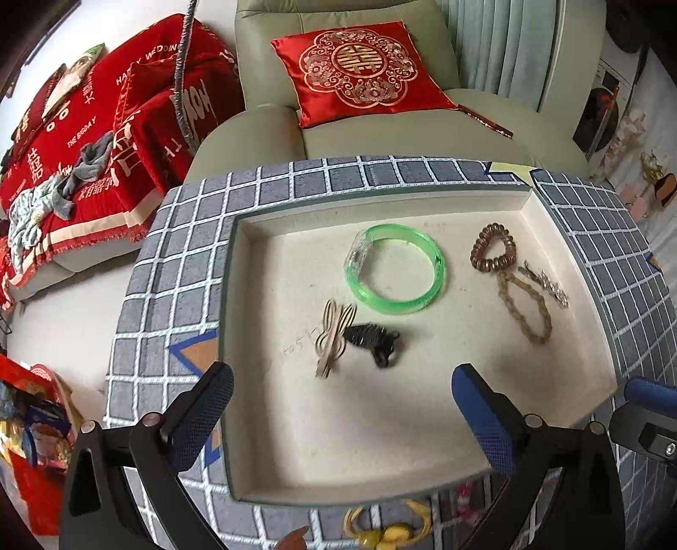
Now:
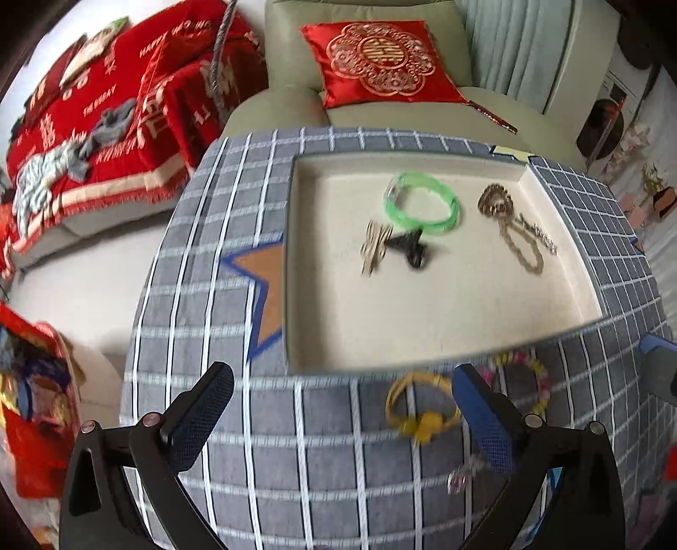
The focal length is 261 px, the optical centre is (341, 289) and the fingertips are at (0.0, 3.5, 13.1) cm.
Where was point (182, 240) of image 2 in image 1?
[135, 320]
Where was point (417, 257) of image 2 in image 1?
[383, 355]
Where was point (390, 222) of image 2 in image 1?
[354, 300]
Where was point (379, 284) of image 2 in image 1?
[338, 386]
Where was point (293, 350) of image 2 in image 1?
[239, 471]
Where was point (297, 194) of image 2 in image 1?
[242, 265]
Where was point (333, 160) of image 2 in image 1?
[286, 215]
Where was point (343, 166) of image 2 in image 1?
[299, 221]
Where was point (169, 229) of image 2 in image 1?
[124, 303]
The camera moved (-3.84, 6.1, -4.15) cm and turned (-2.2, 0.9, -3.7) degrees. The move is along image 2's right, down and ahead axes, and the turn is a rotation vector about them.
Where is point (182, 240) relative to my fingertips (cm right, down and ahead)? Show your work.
In image 1: (135, 320)
Lens distortion: too large to triangulate
Depth ≈ 23.6 cm
Right of the camera ≈ -16.8 cm
Down from the camera ≈ -5.1 cm
Offset = (right, down, depth) − fingertips = (-16.8, -5.1, 23.6) − (0.0, 3.5, 13.1) = (-16.8, -8.6, 10.5) cm
Between the fingers? no
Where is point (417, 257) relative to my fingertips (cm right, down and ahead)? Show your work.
In image 1: (383, 355)
Lens distortion: small
Without the rotation = (383, 355) rotated by (2.2, -0.9, 3.7) degrees = (374, 347)
Shift in y = 347 − 257 = 90 px
Pixels from centre = 347 − 289 = 58 px
Depth = (focal length × move down − pixels from centre × move ahead) ÷ shift = (261 × 6.1 − 58 × (-4.15)) ÷ 90 = (1592.1 − (-240.7)) ÷ 90 = 1832.8 ÷ 90 = 20.4 cm
Right of the camera ≈ 6.1 cm
Down from the camera ≈ -2.5 cm
Offset = (right, down, depth) − fingertips = (6.1, -2.5, 20.4) − (0.0, 3.5, 13.1) = (6.1, -6.0, 7.3) cm
Between the fingers? no
